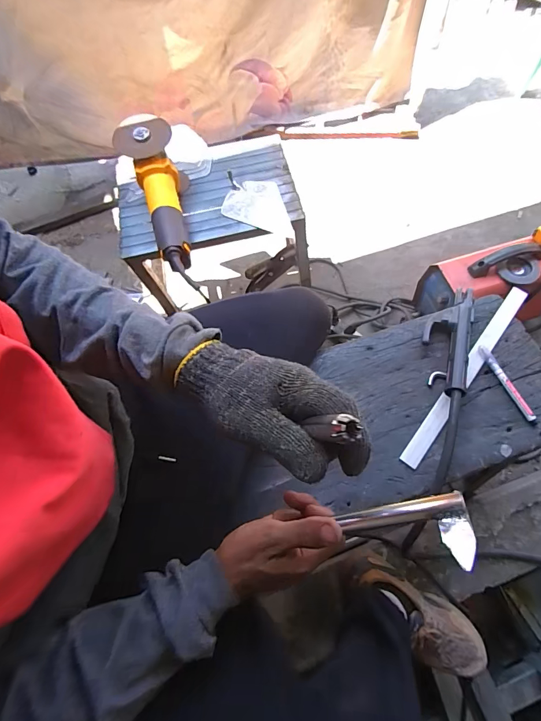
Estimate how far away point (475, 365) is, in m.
0.56
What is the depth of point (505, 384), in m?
0.55
